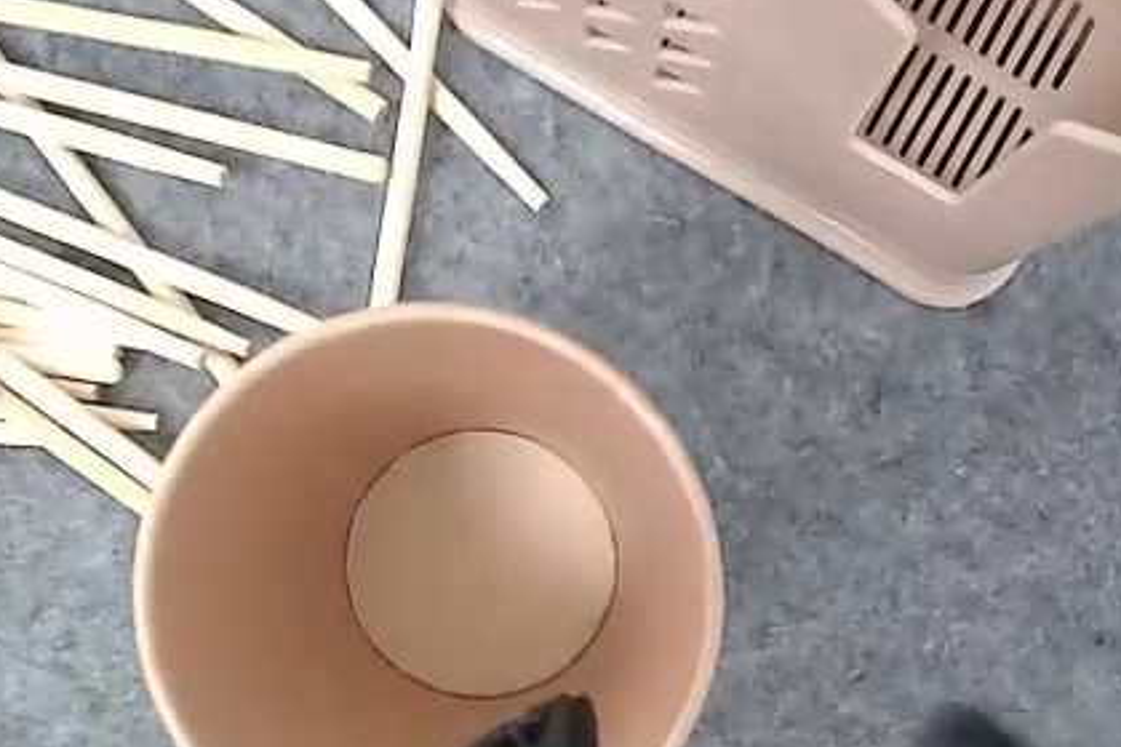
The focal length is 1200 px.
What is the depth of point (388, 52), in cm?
26.0
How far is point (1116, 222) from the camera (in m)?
0.278
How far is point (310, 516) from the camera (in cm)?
22.6
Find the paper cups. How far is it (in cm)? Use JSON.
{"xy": [457, 572], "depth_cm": 25.6}
